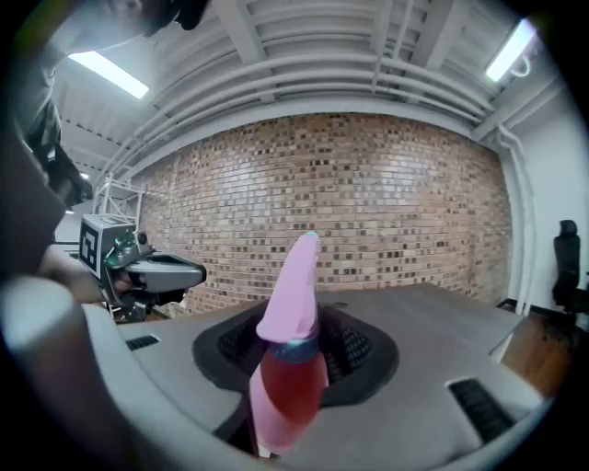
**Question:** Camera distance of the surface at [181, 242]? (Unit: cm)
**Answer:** Roughly 126.0 cm from the viewpoint.

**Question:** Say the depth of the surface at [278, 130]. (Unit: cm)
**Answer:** I'd say 114.8 cm.

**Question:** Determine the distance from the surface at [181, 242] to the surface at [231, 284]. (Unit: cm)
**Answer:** Roughly 75.9 cm.

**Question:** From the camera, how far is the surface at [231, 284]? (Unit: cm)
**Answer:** Its depth is about 114.6 cm.

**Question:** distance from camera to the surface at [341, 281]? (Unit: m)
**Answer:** Estimated at 1.016 m.

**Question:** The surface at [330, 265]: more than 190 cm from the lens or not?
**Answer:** Nope.

